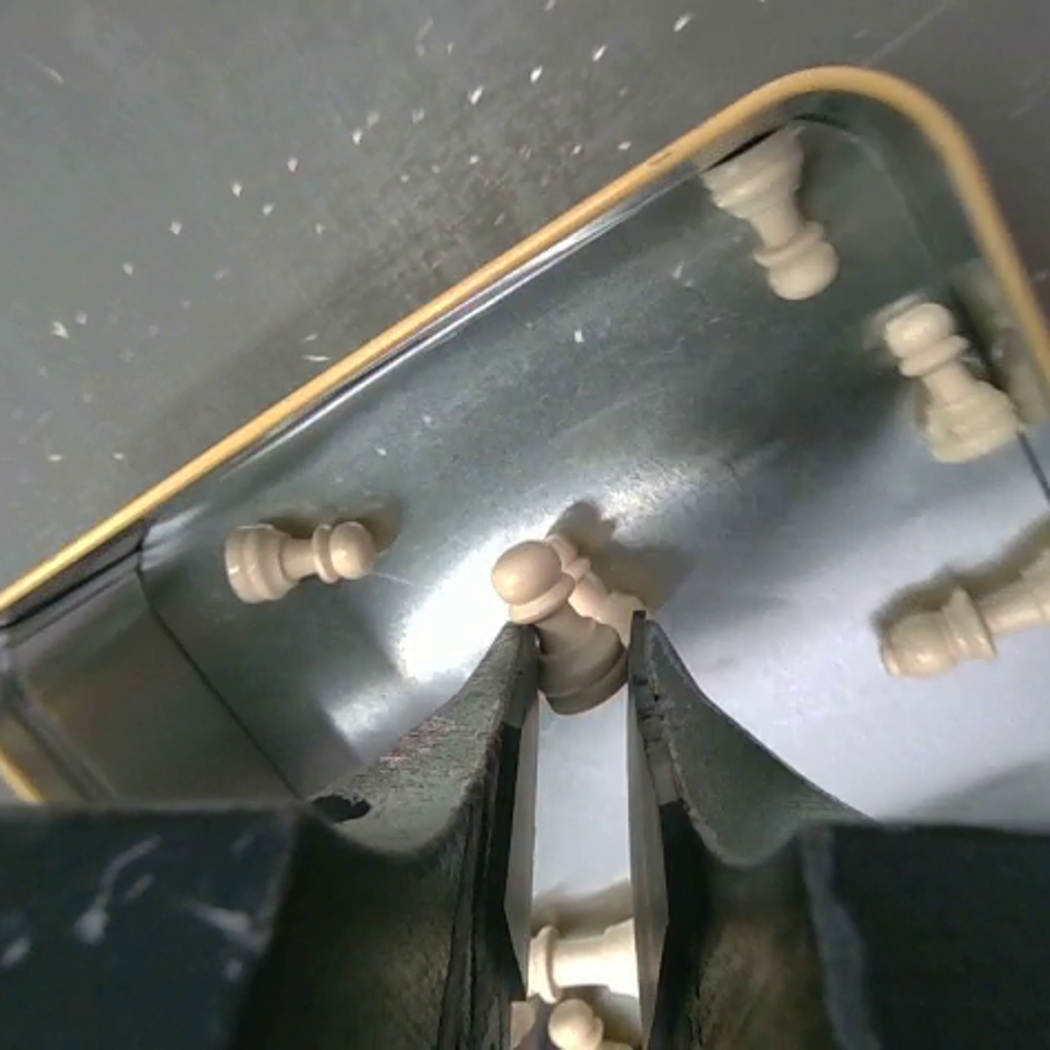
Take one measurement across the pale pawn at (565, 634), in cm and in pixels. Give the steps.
Real size: about 2.8 cm
Opposite edges: (520, 543), (599, 702)
Size in the image = sqrt((599 - 520)^2 + (702 - 543)^2) = 178 px
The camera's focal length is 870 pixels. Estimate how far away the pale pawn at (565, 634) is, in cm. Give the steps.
Depth = focal length * real size / size in the image = 870 * 2.8 / 178 = 13.7 cm
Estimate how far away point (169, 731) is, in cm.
18.7
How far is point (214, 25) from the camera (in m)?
0.16
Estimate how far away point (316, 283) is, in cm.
17.4
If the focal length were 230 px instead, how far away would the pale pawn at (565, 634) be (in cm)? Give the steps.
Depth = focal length * real size / size in the image = 230 * 2.8 / 178 = 3.6 cm
